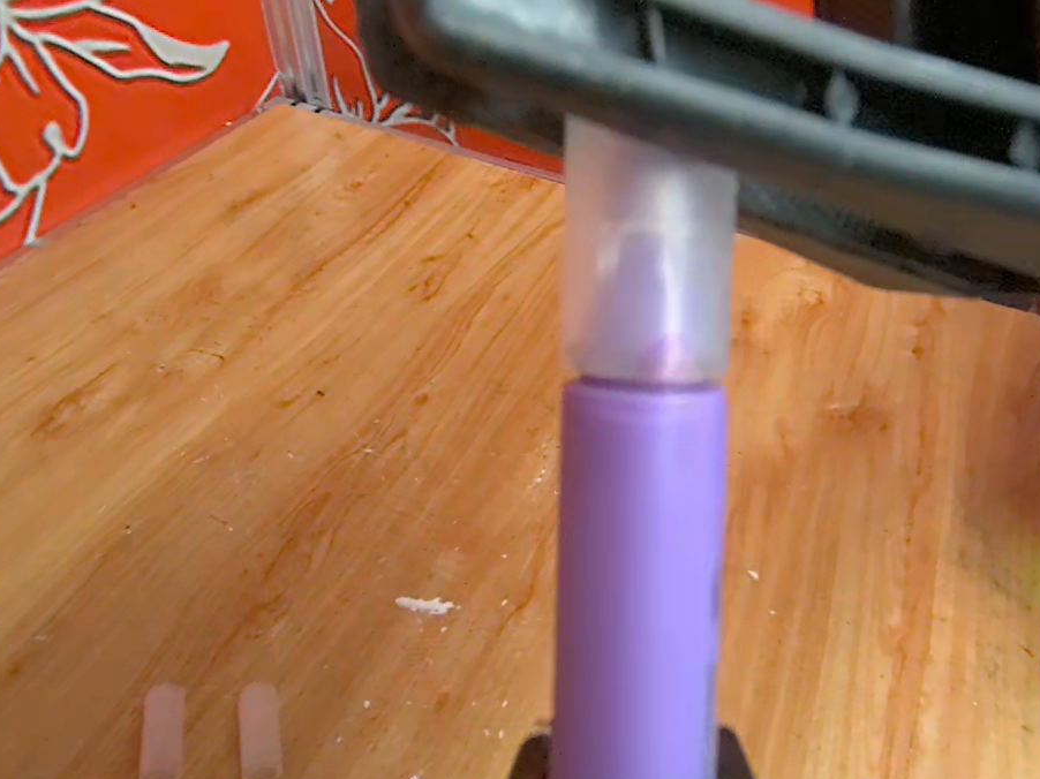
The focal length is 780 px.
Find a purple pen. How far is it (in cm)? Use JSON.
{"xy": [634, 749], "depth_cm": 6.4}
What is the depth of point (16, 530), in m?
0.403
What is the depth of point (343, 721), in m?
0.343
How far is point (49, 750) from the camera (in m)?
0.329
